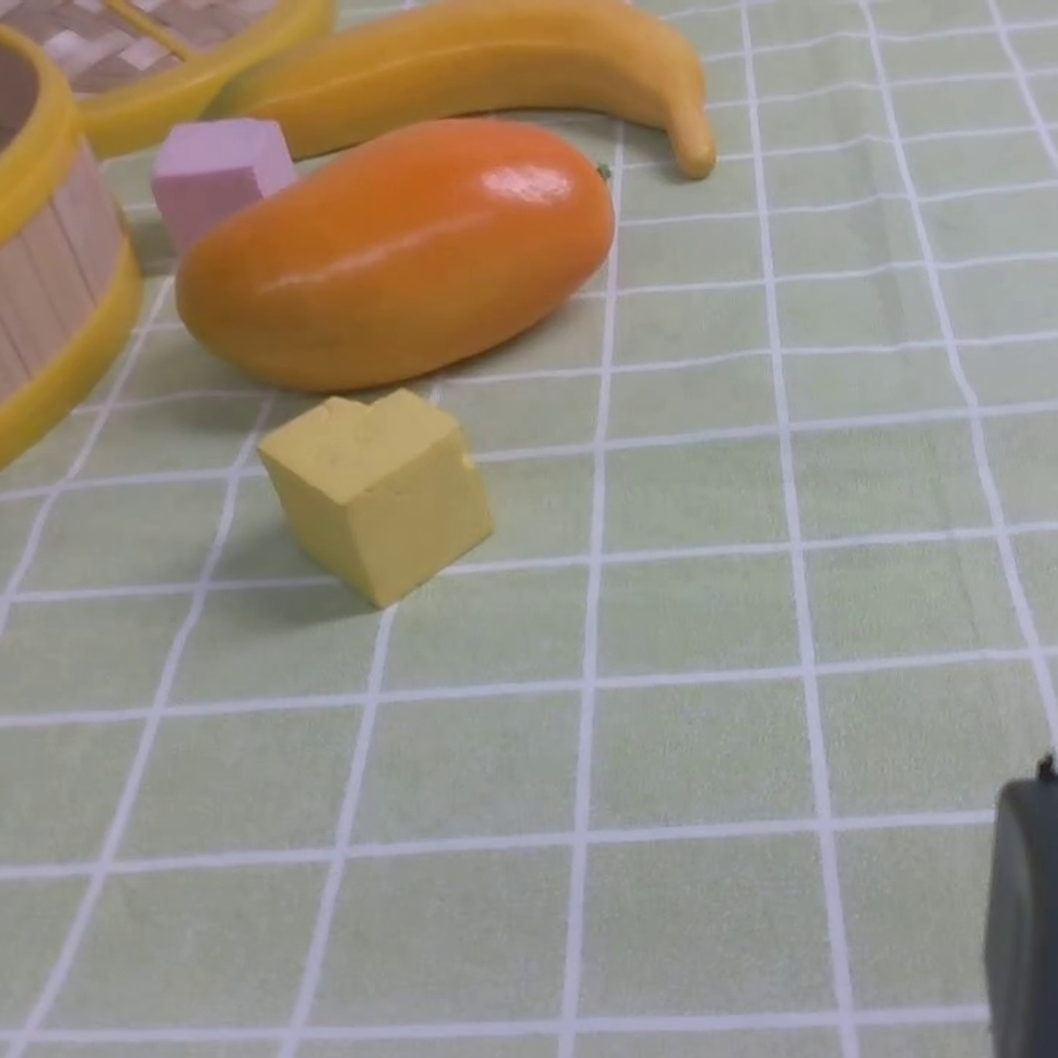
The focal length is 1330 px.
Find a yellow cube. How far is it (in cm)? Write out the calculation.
Pixel: (375, 477)
Edge pixels: (329, 398), (432, 576)
Size in the image = √((432 − 329)² + (576 − 398)²) = 206 px
True size ≈ 5.0 cm
Depth = focal length × true size ÷ size in the image = 1330 × 5.0 ÷ 206 = 32.3 cm
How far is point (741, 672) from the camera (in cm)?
29.6
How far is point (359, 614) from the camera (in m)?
0.321
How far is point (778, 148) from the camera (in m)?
0.464
